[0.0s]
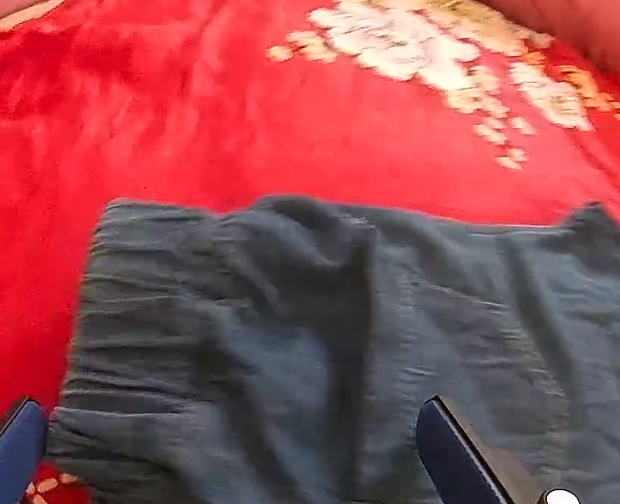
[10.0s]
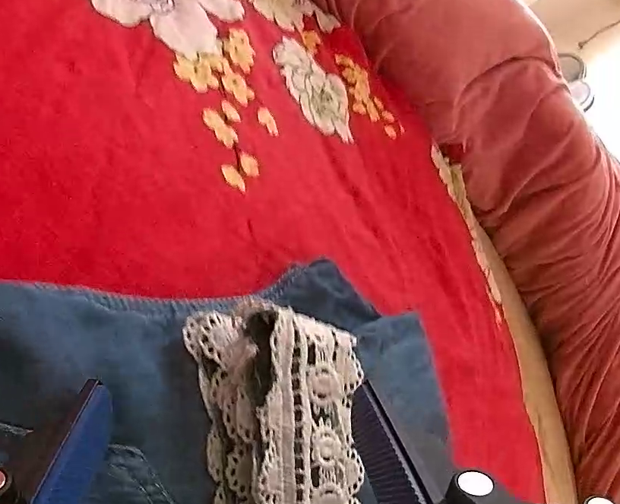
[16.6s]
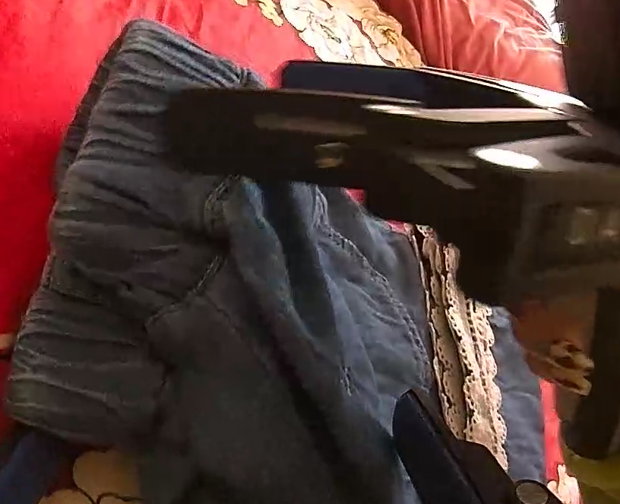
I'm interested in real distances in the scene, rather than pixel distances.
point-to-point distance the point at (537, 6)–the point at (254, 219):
100.2 cm
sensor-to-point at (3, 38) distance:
13.0 cm
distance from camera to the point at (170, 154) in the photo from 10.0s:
19.6 cm
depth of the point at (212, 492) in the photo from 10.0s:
12.4 cm
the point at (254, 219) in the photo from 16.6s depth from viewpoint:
9.1 cm
